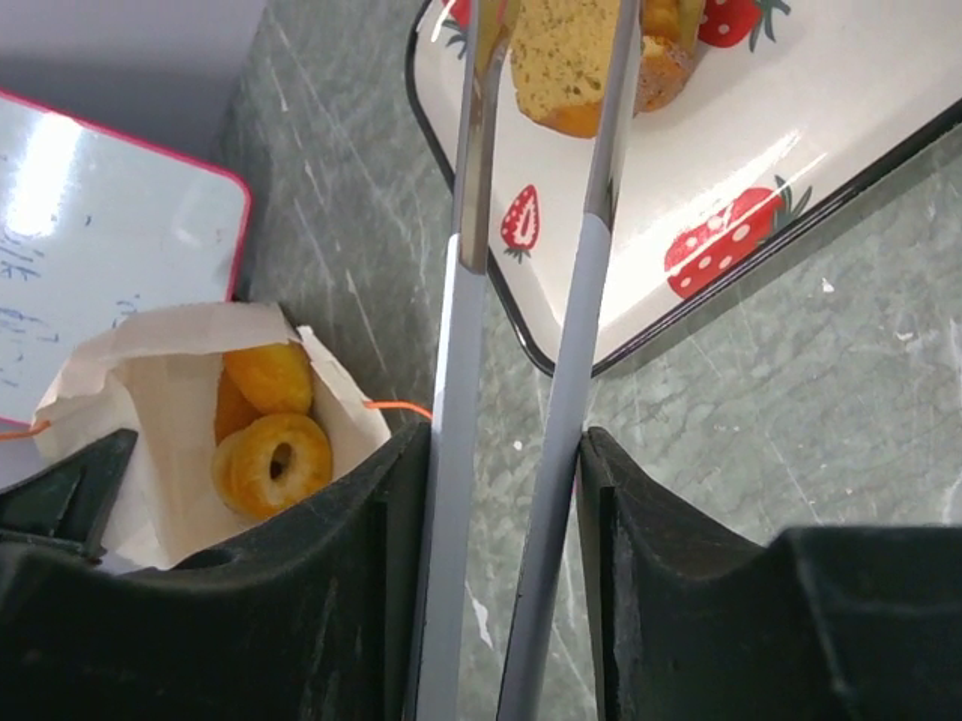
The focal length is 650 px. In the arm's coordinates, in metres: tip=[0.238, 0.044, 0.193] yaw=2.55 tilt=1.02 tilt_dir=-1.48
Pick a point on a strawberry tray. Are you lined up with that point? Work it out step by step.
Strawberry tray: at (831, 83)
Going straight down, the gripper lands at: (832, 356)
Gap right in the image ~ -0.004 m
Gap up in the image ~ 0.110 m
Image right, in the arm's axes = (cos(yaw), sin(yaw)) = (cos(2.55), sin(2.55)) = (-0.830, 0.558)
Image up, in the arm's axes = (-sin(yaw), cos(yaw)) = (-0.558, -0.830)
Move = gap right * image right + gap up * image up = -0.004 * (-0.830, 0.558) + 0.110 * (-0.558, -0.830) = (-0.058, -0.094) m
New position = tip + move = (0.238, 0.044) + (-0.058, -0.094) = (0.180, -0.050) m
Distance to move = sqrt((-0.058)**2 + (-0.094)**2) = 0.110 m
Lined up (within 0.02 m)? 0.110 >= 0.02, so no
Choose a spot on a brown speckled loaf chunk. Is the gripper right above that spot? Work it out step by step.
Brown speckled loaf chunk: at (561, 44)
Going straight down, the gripper lands at: (832, 356)
Gap right in the image ~ -0.108 m
Gap up in the image ~ 0.138 m
Image right, in the arm's axes = (cos(yaw), sin(yaw)) = (cos(2.55), sin(2.55)) = (-0.830, 0.558)
Image up, in the arm's axes = (-sin(yaw), cos(yaw)) = (-0.558, -0.830)
Move = gap right * image right + gap up * image up = -0.108 * (-0.830, 0.558) + 0.138 * (-0.558, -0.830) = (0.013, -0.175) m
New position = tip + move = (0.238, 0.044) + (0.013, -0.175) = (0.251, -0.131) m
Distance to move = sqrt(0.013**2 + (-0.175)**2) = 0.175 m
Lined up (within 0.02 m)? 0.175 >= 0.02, so no
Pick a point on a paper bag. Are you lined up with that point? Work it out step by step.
Paper bag: at (137, 382)
Going straight down, the gripper lands at: (832, 356)
Gap right in the image ~ -0.417 m
Gap up in the image ~ -0.044 m
Image right, in the arm's axes = (cos(yaw), sin(yaw)) = (cos(2.55), sin(2.55)) = (-0.830, 0.558)
Image up, in the arm's axes = (-sin(yaw), cos(yaw)) = (-0.558, -0.830)
Move = gap right * image right + gap up * image up = -0.417 * (-0.830, 0.558) + (-0.044) * (-0.558, -0.830) = (0.371, -0.196) m
New position = tip + move = (0.238, 0.044) + (0.371, -0.196) = (0.609, -0.152) m
Distance to move = sqrt(0.371**2 + (-0.196)**2) = 0.420 m
Lined up (within 0.02 m)? 0.420 >= 0.02, so no
